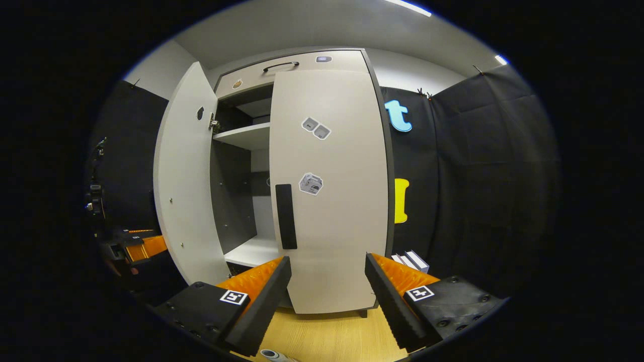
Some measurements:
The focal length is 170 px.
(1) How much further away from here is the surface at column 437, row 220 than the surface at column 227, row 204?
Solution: 35.2 cm
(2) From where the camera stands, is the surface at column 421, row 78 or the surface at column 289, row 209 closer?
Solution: the surface at column 289, row 209
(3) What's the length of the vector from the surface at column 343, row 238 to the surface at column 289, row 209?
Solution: 13.8 cm
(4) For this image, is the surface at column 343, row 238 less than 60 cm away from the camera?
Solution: yep
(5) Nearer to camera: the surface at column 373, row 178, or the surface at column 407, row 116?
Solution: the surface at column 373, row 178
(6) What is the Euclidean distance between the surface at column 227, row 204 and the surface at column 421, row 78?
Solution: 168.8 cm
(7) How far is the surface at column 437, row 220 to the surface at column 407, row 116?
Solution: 80.8 cm
